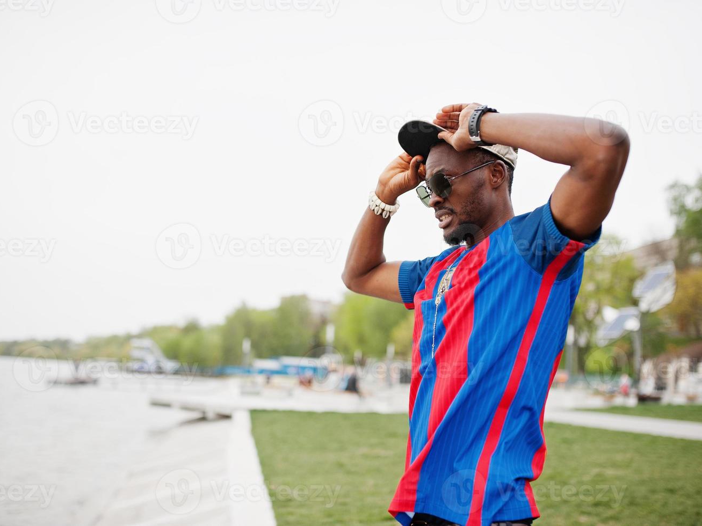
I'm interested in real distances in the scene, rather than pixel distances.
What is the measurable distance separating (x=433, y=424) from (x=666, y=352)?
50.4 m

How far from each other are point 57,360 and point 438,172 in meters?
76.4

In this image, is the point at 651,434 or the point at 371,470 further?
the point at 651,434

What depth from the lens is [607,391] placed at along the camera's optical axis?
27.8m

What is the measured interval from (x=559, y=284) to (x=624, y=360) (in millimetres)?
48523

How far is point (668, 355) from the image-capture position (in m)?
42.9

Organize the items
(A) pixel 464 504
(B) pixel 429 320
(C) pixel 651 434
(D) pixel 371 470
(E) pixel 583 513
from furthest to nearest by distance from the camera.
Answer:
1. (C) pixel 651 434
2. (D) pixel 371 470
3. (E) pixel 583 513
4. (B) pixel 429 320
5. (A) pixel 464 504

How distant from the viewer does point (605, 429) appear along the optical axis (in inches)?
449

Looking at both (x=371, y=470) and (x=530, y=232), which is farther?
(x=371, y=470)

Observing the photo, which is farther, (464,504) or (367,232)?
(367,232)

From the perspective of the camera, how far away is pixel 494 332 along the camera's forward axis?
150 centimetres

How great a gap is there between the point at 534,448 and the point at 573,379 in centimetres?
4055

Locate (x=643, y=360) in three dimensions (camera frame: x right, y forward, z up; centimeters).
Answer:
(2260, 4217, -758)

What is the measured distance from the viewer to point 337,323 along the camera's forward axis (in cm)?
7472

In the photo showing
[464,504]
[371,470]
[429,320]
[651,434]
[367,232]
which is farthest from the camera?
[651,434]

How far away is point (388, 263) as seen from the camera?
7.64ft

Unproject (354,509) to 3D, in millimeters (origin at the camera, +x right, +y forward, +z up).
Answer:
(39, 5453, -2448)

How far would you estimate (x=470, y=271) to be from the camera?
1.64 m

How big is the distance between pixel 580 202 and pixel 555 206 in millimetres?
68

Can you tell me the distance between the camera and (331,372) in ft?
103

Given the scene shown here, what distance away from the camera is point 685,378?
77.9 ft

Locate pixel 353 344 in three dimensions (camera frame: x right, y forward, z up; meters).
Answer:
(0.35, 67.50, -9.99)

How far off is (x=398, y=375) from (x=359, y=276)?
3935 cm
